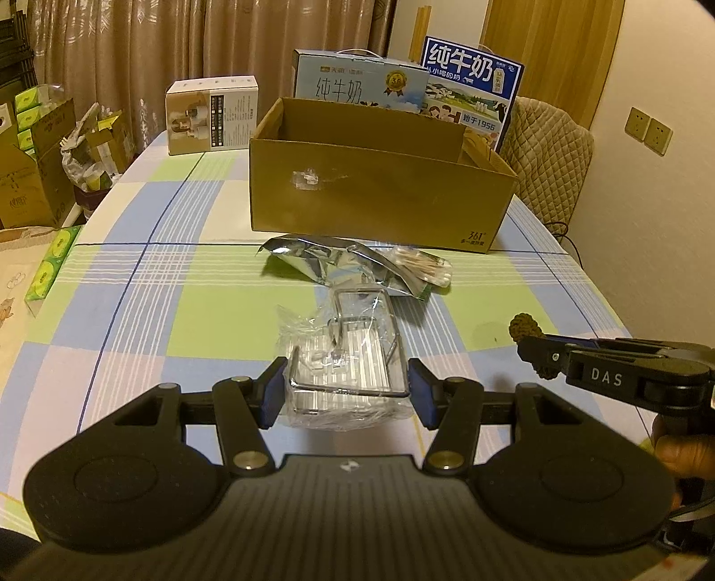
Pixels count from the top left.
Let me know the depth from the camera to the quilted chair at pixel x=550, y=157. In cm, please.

The camera is 79.7 cm from the quilted chair at pixel x=550, y=157.

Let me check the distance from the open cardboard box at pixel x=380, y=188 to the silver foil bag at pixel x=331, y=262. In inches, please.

Just about 4.3 in.

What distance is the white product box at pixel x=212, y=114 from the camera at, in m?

Approximately 0.532 m.

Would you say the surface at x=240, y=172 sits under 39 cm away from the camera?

no

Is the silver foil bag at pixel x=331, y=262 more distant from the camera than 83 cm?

no

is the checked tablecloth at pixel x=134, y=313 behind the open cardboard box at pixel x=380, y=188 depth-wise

no

